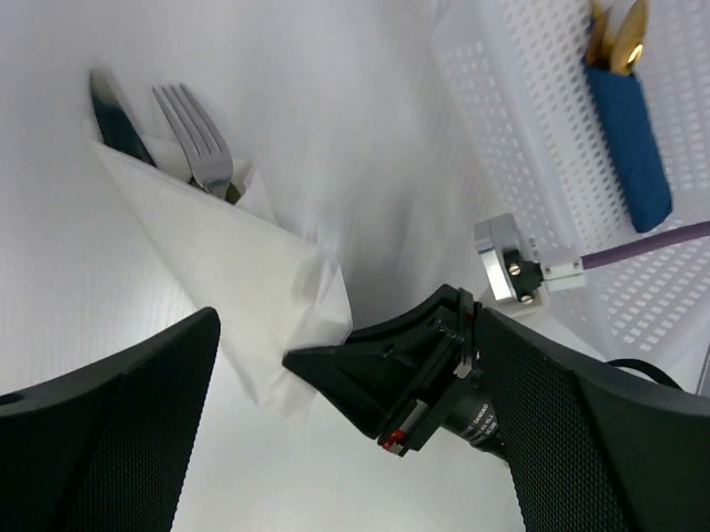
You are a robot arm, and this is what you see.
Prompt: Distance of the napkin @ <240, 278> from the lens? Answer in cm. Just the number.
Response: 29.1

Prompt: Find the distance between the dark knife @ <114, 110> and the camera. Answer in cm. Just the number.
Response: 24.5

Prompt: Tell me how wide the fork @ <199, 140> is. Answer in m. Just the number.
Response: 0.024

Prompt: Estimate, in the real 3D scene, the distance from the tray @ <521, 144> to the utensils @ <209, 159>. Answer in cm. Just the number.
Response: 19.5

